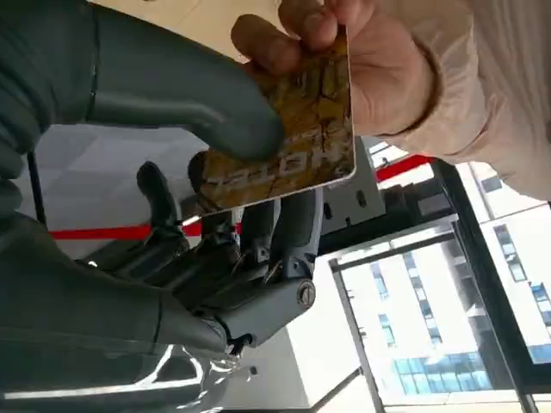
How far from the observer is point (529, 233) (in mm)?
2850

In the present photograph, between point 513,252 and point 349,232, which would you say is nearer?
point 349,232

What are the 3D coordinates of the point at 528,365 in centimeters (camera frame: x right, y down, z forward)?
(190.4, 119.8, 276.3)

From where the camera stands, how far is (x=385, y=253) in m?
3.481

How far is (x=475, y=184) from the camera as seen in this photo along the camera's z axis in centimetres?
305.0

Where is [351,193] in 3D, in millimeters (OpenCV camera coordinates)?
(207, -36, 1011)

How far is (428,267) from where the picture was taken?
3.293m

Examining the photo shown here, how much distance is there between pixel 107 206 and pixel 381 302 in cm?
268.8

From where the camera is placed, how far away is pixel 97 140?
2251 millimetres

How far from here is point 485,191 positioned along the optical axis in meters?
3.018

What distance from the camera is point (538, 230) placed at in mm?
2817

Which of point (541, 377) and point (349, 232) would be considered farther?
point (541, 377)

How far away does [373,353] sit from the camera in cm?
349.7

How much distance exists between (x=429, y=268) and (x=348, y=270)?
0.741 meters

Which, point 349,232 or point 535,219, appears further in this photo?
point 535,219

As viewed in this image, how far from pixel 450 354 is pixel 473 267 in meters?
0.840

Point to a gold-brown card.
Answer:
(290, 138)

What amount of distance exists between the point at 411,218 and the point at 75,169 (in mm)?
2366
